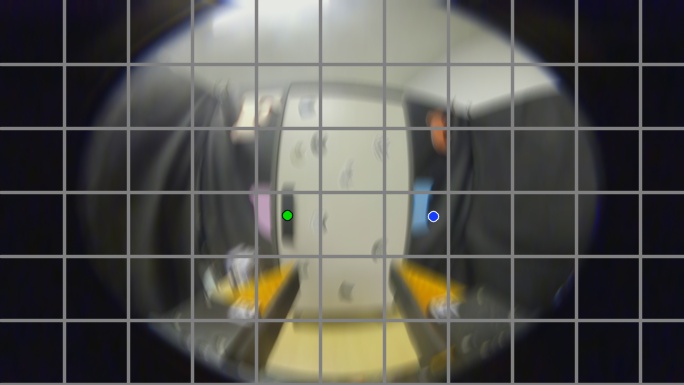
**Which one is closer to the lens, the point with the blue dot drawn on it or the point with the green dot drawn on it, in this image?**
the point with the green dot drawn on it

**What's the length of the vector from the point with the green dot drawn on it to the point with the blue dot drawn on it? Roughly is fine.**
94 cm

